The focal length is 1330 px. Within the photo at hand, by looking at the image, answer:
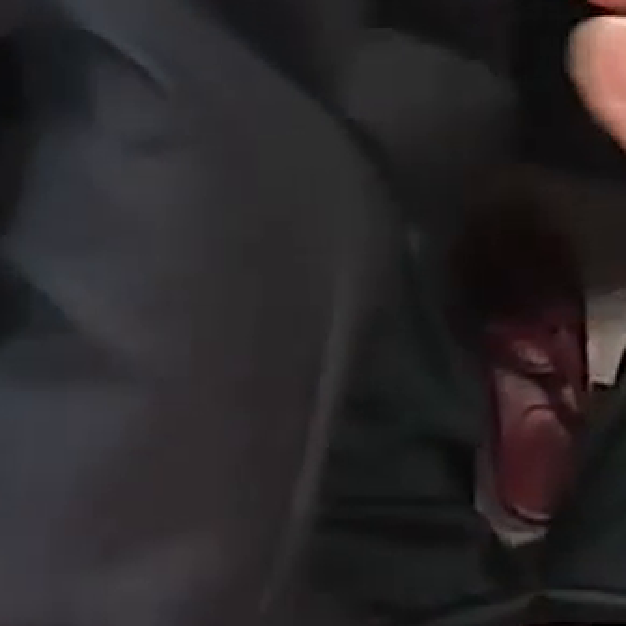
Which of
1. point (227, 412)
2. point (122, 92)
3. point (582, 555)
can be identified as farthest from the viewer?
point (582, 555)

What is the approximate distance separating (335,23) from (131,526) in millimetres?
118

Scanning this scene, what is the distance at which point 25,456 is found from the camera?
295mm

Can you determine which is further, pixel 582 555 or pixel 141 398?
pixel 582 555

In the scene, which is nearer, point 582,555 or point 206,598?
point 206,598

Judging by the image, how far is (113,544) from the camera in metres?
0.295

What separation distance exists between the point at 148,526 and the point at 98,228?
0.228 feet

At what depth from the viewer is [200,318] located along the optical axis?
0.284m

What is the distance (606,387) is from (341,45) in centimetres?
27.6

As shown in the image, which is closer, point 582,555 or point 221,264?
point 221,264

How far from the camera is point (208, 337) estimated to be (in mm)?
286

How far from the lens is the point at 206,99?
0.900 ft

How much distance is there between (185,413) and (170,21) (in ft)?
0.276

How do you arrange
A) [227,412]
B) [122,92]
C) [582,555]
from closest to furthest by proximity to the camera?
1. [122,92]
2. [227,412]
3. [582,555]

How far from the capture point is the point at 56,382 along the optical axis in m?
0.289

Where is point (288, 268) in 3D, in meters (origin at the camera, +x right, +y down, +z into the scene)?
(-0.005, -0.010, 0.295)

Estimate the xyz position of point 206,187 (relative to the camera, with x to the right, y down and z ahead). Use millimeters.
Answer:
(-22, -26, 278)

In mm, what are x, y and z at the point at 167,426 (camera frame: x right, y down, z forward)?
(-32, 24, 288)

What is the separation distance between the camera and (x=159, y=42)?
0.266 meters

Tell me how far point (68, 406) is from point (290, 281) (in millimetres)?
56

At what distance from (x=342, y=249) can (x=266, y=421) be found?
43 mm

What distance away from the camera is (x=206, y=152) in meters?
0.277

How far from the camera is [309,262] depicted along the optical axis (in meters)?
0.298
